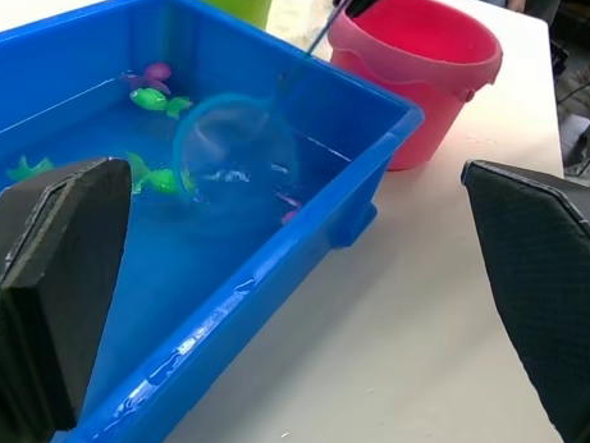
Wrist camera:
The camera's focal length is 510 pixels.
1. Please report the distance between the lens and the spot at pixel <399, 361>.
The estimated depth of the spot at pixel <399, 361> from the camera is 23.3 cm.
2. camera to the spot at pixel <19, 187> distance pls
The spot at pixel <19, 187> lies at roughly 7.0 cm from the camera.
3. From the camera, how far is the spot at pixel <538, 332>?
The spot at pixel <538, 332> is at a depth of 7.8 cm.
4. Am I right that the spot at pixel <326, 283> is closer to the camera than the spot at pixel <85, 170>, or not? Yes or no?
no
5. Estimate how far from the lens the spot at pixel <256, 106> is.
In camera coordinates, the spot at pixel <256, 106> has a depth of 29.6 cm.
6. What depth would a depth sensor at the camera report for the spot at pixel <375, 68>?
The camera sees the spot at pixel <375, 68> at a depth of 28.1 cm.
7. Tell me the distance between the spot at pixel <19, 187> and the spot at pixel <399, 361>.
The segment joining the spot at pixel <19, 187> and the spot at pixel <399, 361> has a length of 19.7 cm.
